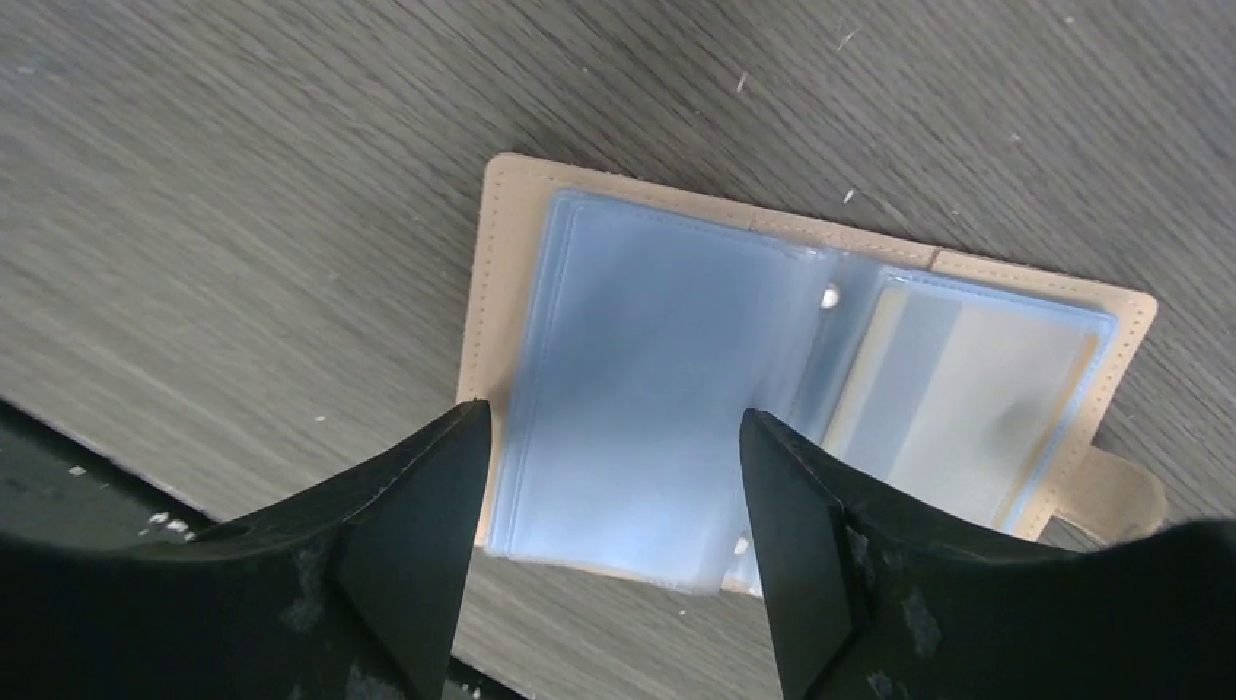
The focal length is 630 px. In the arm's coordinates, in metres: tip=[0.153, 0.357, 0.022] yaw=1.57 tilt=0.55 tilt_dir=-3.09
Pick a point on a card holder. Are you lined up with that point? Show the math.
Card holder: pixel (685, 379)
Where the gripper would land: (609, 413)
Error right in the image ≈ 0.018 m
Error up in the image ≈ 0.009 m
Image right, in the arm's axes = (cos(yaw), sin(yaw)) = (cos(1.57), sin(1.57)) = (0.001, 1.000)
Image up, in the arm's axes = (-sin(yaw), cos(yaw)) = (-1.000, 0.001)
Move = error right × image right + error up × image up = 0.018 × (0.001, 1.000) + 0.009 × (-1.000, 0.001) = (-0.009, 0.018) m
Goal = tip + move = (0.153, 0.357) + (-0.009, 0.018) = (0.144, 0.375) m
Length of the move = √((-0.009)² + 0.018²) = 0.02012 m
Lined up (within 0.02 m)? 0.02012 ≥ 0.02, so no
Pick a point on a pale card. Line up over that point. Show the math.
Pale card: pixel (969, 401)
Where the gripper would land: (609, 413)
Error right in the image ≈ 0.089 m
Error up in the image ≈ 0.003 m
Image right, in the arm's axes = (cos(yaw), sin(yaw)) = (cos(1.57), sin(1.57)) = (0.001, 1.000)
Image up, in the arm's axes = (-sin(yaw), cos(yaw)) = (-1.000, 0.001)
Move = error right × image right + error up × image up = 0.089 × (0.001, 1.000) + 0.003 × (-1.000, 0.001) = (-0.003, 0.089) m
Goal = tip + move = (0.153, 0.357) + (-0.003, 0.089) = (0.150, 0.446) m
Length of the move = √((-0.003)² + 0.089²) = 0.089 m
Lined up already (within 0.02 m)? 0.089 ≥ 0.02, so no
